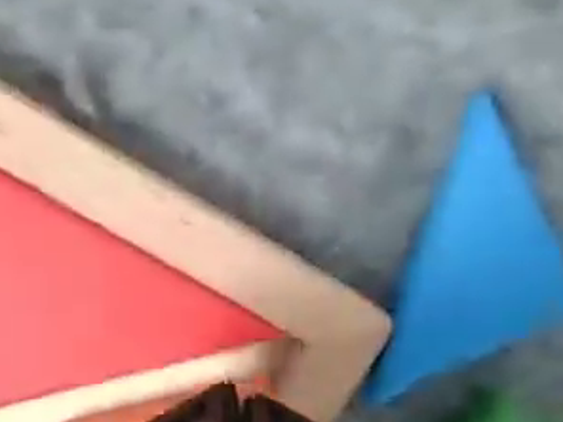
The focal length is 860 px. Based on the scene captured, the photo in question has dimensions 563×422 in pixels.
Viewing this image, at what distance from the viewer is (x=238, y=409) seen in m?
0.13

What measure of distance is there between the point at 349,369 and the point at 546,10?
0.190 feet

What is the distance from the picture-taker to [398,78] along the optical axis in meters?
0.12

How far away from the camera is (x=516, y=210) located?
120 mm

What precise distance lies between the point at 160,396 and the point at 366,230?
40 millimetres

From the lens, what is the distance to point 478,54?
0.12 m

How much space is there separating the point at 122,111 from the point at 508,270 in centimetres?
5.9

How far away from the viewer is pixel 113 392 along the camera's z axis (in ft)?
0.43

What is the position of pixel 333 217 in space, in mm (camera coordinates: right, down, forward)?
(8, 1, 128)

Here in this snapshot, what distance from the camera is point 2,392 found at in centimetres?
12.1

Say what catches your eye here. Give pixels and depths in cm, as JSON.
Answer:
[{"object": "square wooden tray", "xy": [333, 331], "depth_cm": 12.2}, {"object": "small blue triangle", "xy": [487, 268], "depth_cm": 12.2}]

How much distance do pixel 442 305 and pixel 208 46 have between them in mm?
49

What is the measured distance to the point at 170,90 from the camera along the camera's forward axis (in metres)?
0.12

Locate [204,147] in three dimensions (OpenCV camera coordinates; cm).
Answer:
(-1.1, -0.9, 12.6)

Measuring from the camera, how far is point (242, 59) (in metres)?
0.12
